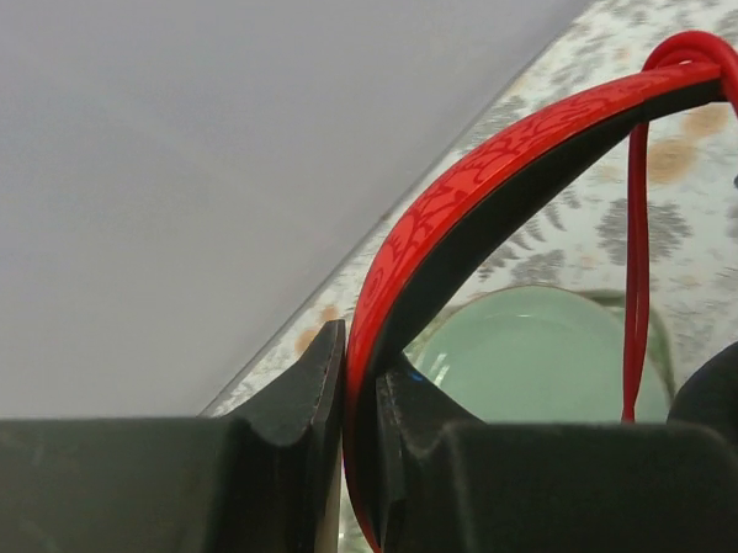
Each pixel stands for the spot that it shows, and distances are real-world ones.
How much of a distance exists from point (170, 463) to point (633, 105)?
9.8 centimetres

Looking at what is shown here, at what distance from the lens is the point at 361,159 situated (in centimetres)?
51.5

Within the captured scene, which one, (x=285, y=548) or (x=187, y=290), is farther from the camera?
(x=187, y=290)

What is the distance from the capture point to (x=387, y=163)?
1.741 feet

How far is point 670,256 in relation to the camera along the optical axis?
35.0 centimetres

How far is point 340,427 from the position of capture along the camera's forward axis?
0.106 metres

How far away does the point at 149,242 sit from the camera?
0.478 meters

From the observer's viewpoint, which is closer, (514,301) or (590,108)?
(590,108)

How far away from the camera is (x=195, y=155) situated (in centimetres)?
44.3

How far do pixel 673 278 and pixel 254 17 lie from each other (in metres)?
0.380

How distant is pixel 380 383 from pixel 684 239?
1.117 ft

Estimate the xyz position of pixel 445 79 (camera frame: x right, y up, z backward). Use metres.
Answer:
(0.078, 0.202, -0.494)

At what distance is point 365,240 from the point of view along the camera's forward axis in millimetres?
571

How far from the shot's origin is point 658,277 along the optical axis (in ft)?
1.151

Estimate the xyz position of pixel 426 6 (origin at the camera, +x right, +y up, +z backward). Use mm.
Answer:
(53, 247, -439)

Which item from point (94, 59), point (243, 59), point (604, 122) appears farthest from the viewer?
point (243, 59)

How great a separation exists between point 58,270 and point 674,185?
0.541 meters

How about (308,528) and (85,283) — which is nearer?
(308,528)

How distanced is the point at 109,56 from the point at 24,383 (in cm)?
37.0

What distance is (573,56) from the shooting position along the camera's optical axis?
464 millimetres

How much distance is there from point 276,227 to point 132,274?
0.156 meters

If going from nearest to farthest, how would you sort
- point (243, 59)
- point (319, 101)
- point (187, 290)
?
point (243, 59)
point (319, 101)
point (187, 290)

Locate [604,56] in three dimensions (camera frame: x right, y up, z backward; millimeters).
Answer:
(217, 203, -443)
